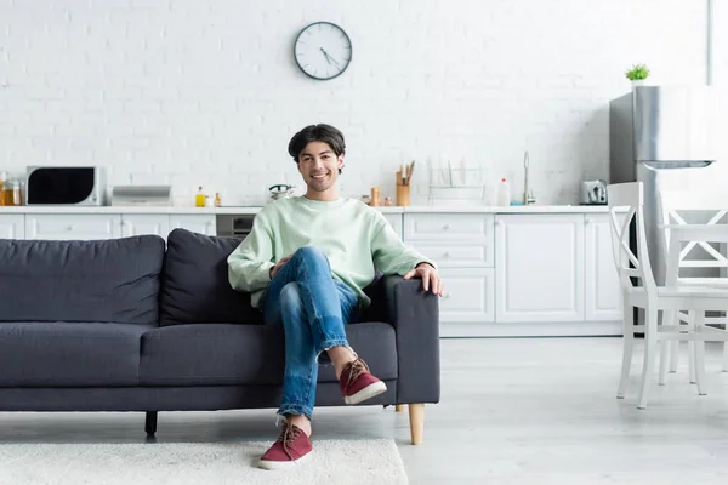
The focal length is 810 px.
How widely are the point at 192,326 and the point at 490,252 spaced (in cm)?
297

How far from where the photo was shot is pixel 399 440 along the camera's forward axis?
275 cm

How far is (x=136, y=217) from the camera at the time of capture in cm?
522

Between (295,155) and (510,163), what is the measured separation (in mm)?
3179

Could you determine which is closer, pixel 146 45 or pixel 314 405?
pixel 314 405

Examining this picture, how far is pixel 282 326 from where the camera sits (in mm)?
2621

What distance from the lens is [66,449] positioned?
2.56 m

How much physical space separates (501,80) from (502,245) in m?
1.28

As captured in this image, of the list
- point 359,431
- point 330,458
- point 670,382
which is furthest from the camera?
point 670,382

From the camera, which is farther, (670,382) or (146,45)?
(146,45)

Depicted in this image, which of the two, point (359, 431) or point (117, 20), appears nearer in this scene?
point (359, 431)

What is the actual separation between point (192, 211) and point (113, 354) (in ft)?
8.82

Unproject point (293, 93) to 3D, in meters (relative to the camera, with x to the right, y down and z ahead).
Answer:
(-0.50, -1.05, 5.75)

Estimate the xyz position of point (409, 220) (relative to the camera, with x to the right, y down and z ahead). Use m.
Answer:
(0.29, -0.14, 5.26)

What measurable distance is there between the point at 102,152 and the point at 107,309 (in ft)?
9.82

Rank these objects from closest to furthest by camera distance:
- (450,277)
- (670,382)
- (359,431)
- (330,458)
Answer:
(330,458), (359,431), (670,382), (450,277)

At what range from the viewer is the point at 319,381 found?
8.51ft

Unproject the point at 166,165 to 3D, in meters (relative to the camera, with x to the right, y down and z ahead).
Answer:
(-1.38, -0.54, 5.71)

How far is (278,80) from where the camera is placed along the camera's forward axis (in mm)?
5738

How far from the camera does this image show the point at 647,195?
5.30 m

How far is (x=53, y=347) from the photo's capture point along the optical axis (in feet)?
8.41

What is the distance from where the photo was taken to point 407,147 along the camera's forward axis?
19.0ft

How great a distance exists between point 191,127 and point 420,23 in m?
1.78
